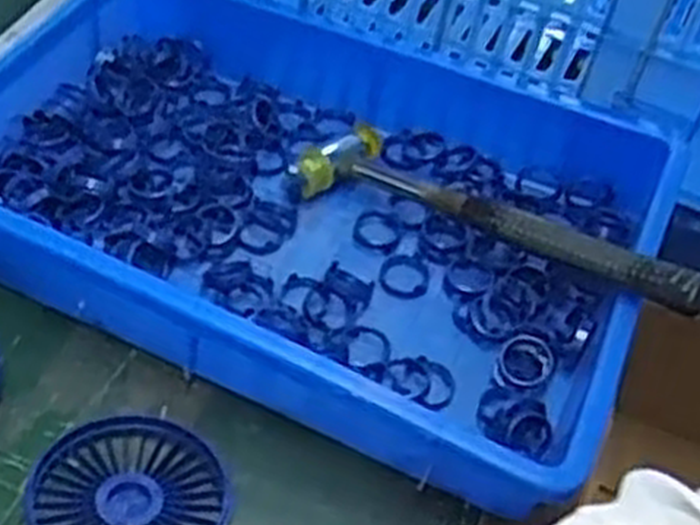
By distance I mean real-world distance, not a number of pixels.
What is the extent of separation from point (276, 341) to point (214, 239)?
118 millimetres

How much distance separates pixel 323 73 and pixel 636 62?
0.183m

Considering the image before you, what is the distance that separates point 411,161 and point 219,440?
0.712 feet

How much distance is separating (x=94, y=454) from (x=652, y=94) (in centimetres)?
37.4

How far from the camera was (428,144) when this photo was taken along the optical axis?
0.630 meters

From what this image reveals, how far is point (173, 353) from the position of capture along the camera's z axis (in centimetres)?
50.7

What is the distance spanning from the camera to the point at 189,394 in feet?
1.672

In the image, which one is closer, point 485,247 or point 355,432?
point 355,432

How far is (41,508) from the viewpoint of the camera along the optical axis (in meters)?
0.445

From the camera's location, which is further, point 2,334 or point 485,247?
point 485,247

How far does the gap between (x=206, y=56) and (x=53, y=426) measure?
0.276 m

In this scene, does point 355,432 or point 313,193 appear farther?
point 313,193

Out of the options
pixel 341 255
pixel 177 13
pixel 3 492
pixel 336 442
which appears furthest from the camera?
pixel 177 13

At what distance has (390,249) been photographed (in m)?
0.579

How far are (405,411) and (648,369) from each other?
1.934 feet

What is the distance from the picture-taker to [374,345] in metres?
0.535

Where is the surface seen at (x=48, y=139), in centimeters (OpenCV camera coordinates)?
(-16.9, -6.9, 58.2)

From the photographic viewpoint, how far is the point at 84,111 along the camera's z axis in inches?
23.93

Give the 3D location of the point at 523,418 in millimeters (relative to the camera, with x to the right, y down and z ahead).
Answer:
(82, 74, 501)

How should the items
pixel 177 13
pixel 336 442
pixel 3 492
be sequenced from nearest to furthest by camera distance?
pixel 3 492
pixel 336 442
pixel 177 13

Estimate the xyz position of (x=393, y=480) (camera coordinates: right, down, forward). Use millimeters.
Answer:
(20, 102, 493)

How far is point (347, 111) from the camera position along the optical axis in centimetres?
64.7

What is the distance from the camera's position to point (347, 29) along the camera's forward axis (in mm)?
619
